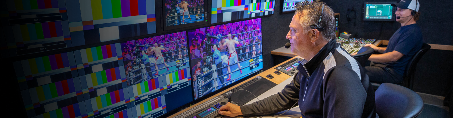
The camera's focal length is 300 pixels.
Tell me the distance from the viewpoint to the headset at (319, 21). Answer in metres. Roughly is fine. 1.6 m
Calculate the distance from the spot at pixel (120, 20) to the headset at (319, 21). Answer in metres. Roughly is fine. 1.2 m
Need depth of the spot at pixel (68, 1) from the camera. Answer in metres. Roughly is fine. 1.7 m
Depth estimate for the spot at pixel (120, 20), please. Answer in metres. Roughly is fine. 1.9 m
So is the spot at pixel (45, 87) further from the camera than 0.7 m, would you say? yep
What's the camera's distance to the spot at pixel (145, 7) in metres? Roughly is fine. 1.9 m
Between the spot at pixel (145, 7) and the spot at pixel (68, 1), how far is it in metres? Roughly is fine. 0.4 m
